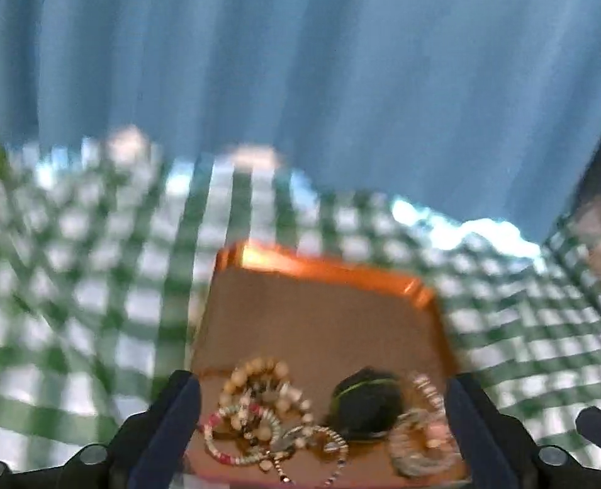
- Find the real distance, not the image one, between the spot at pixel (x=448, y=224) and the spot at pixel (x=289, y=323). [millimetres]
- I get 371 millimetres.
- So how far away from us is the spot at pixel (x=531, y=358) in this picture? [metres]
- About 0.398 metres.
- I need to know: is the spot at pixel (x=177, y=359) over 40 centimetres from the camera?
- Nope.
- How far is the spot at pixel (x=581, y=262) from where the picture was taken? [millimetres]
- Roughly 557 millimetres from the viewpoint.
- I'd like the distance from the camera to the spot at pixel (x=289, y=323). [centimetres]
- 36.9 centimetres, roughly.
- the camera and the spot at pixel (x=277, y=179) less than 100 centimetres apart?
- Yep.
